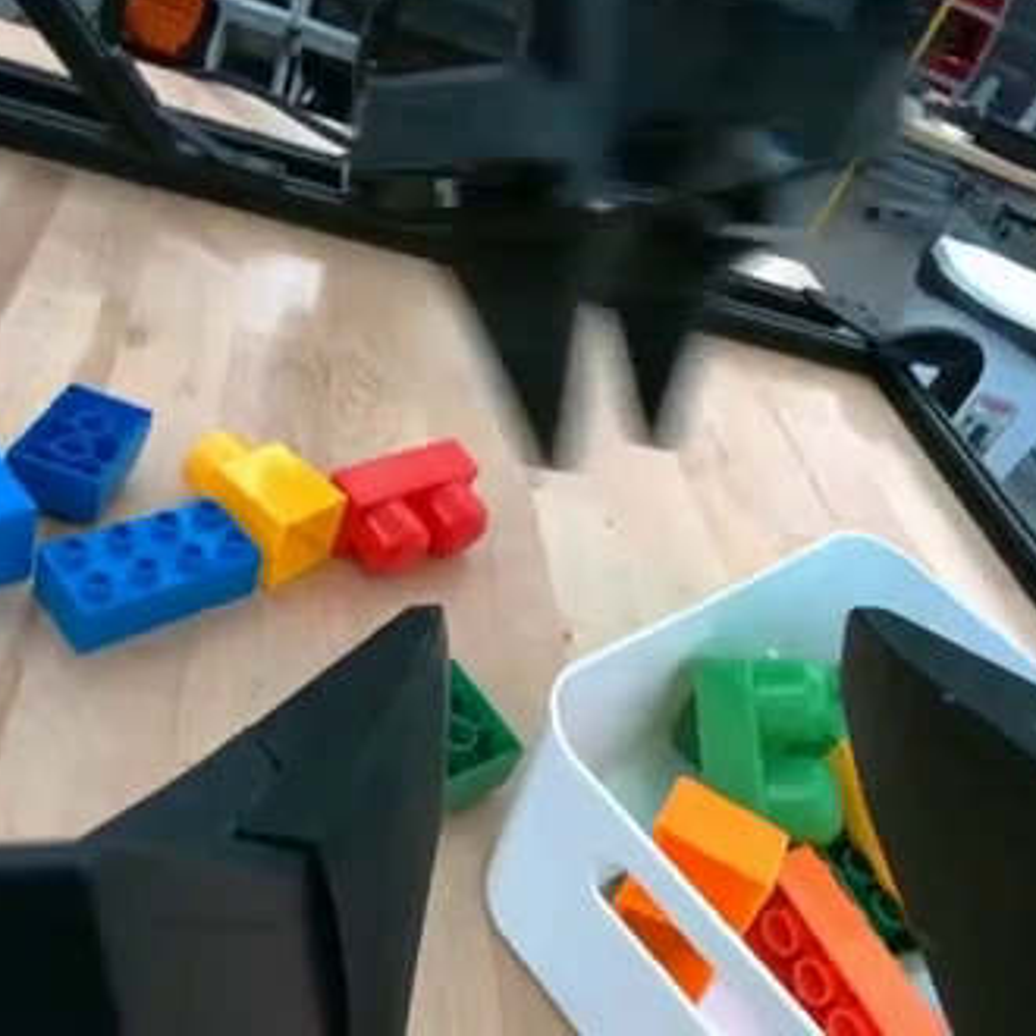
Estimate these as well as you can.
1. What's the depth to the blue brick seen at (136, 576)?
Roughly 0.319 m from the viewpoint.
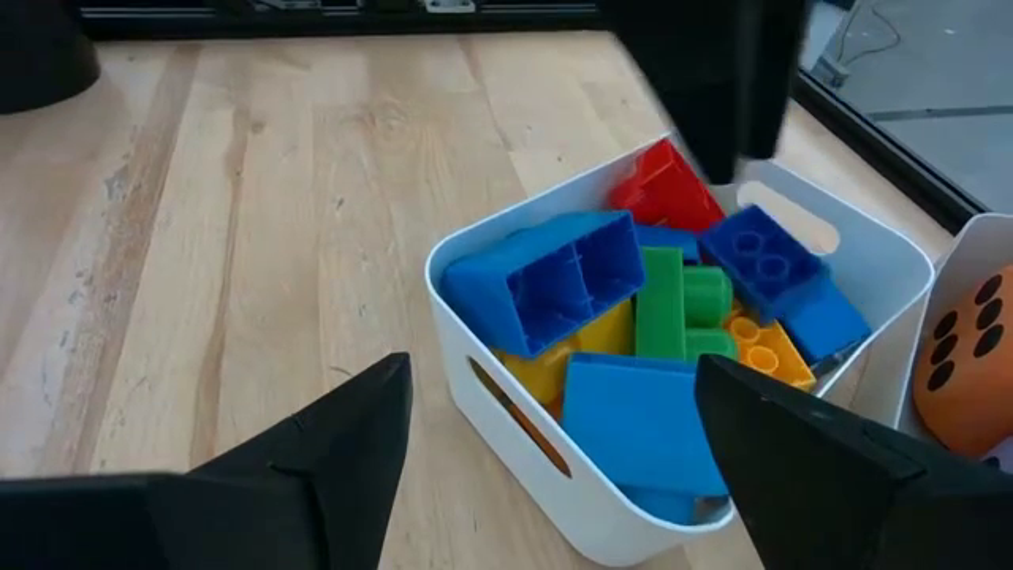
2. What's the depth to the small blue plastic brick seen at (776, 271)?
Roughly 0.227 m from the viewpoint.
